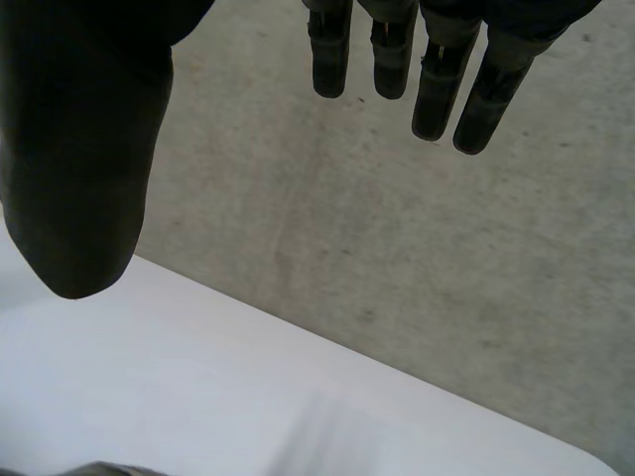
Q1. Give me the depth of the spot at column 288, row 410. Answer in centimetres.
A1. 50.4 cm.

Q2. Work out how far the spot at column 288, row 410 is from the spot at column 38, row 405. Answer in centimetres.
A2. 27.8 cm.

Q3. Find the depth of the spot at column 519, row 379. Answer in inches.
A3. 25.3 in.

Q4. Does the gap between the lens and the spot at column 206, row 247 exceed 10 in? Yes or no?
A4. Yes.

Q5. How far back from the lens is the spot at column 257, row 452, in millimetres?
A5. 423 mm.

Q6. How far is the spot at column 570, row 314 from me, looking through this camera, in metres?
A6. 0.608 m.

